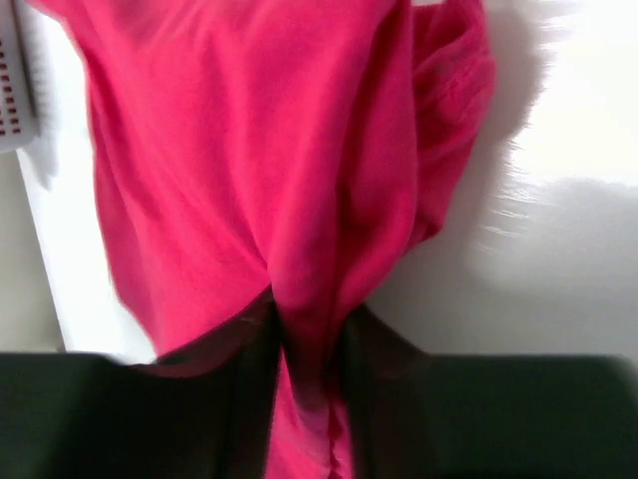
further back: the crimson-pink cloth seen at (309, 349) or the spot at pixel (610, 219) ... the crimson-pink cloth seen at (309, 349)
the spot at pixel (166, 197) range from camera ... 17.3 cm
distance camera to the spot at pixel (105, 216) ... 21.6 cm
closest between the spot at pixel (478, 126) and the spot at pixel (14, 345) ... the spot at pixel (478, 126)
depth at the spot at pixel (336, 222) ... 9.8 cm
